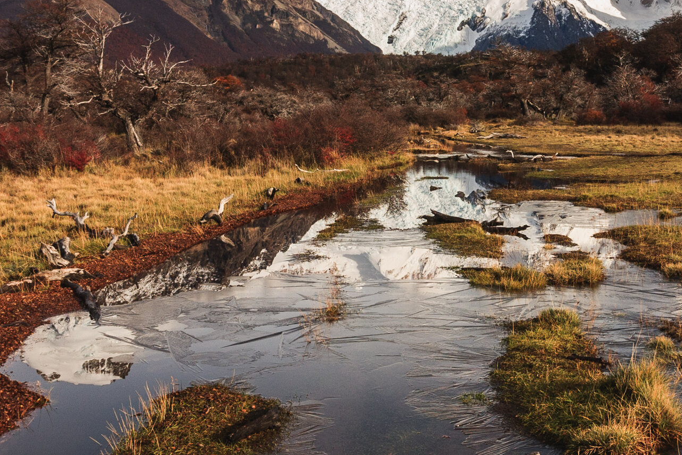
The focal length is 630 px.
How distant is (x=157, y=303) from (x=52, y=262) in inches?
172

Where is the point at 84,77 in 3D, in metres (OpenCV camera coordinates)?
(-15.12, -9.20, 40.63)

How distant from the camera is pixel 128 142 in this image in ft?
133

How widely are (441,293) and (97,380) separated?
6.76 meters

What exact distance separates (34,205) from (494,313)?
60.7 ft

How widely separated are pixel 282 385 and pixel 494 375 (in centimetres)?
312

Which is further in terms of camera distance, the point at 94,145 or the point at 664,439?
the point at 94,145

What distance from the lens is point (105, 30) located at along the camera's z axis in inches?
1526

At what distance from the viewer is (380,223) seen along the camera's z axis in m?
22.7

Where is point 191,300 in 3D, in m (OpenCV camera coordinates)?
(-3.17, 1.54, 14.79)

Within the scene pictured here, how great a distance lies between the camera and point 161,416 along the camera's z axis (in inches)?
346

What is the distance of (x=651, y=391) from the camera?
288 inches

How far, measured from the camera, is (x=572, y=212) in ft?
72.0

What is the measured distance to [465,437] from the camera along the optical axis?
767 cm

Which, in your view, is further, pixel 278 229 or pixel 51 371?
pixel 278 229

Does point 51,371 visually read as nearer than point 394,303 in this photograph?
Yes

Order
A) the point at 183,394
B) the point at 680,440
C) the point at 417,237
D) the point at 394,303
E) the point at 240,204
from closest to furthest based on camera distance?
the point at 680,440, the point at 183,394, the point at 394,303, the point at 417,237, the point at 240,204

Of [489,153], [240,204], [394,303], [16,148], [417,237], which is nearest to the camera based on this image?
[394,303]

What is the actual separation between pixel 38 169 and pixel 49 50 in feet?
48.4

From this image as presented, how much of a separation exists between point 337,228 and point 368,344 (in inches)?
446

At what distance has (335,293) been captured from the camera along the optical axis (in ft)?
47.6

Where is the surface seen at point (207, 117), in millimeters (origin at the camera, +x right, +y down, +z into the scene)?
(-9979, -8593, 50659)

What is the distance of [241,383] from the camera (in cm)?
1001
